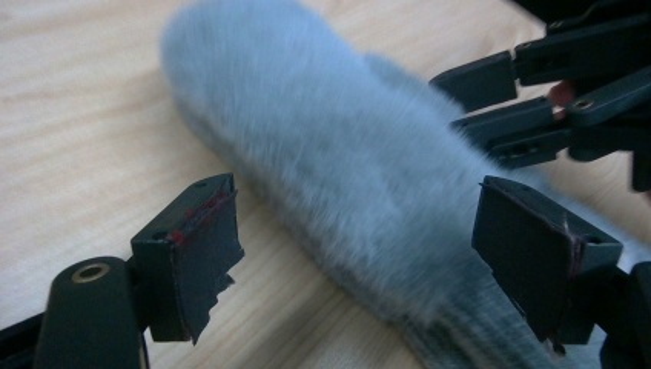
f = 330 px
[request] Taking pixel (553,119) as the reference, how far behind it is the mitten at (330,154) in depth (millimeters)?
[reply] approximately 29 mm
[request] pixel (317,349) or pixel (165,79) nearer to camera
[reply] pixel (317,349)
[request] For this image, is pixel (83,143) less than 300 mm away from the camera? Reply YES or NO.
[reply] YES
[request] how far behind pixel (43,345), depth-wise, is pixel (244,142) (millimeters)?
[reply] approximately 91 mm
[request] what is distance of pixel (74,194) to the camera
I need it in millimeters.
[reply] approximately 136 mm
